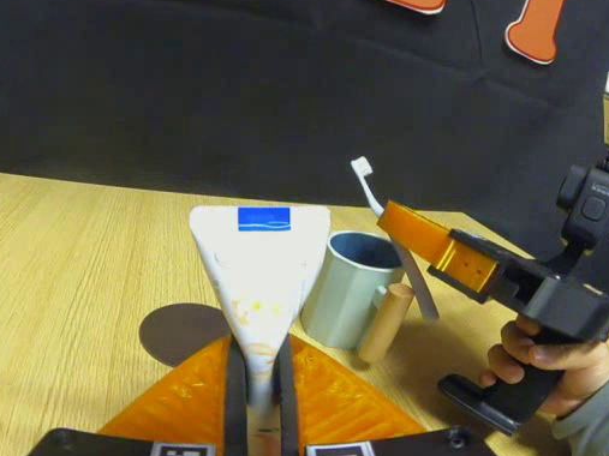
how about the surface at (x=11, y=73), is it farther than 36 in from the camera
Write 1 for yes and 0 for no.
0
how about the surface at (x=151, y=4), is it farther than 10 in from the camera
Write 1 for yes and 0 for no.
1
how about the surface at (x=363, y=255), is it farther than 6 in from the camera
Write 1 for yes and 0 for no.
1
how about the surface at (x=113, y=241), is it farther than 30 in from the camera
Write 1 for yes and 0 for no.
0
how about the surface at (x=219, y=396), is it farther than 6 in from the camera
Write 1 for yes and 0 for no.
0
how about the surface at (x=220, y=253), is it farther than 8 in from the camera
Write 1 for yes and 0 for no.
0
